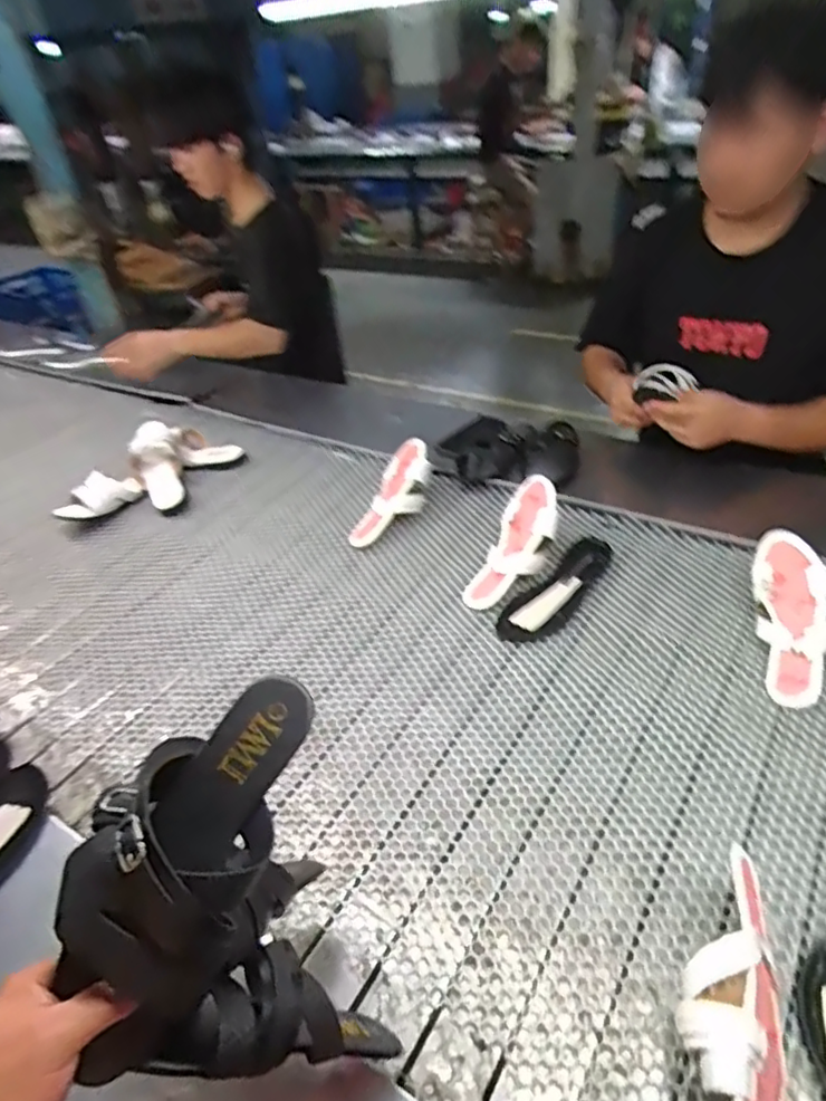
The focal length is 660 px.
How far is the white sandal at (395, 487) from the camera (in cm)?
120.0
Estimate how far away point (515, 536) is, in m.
1.024
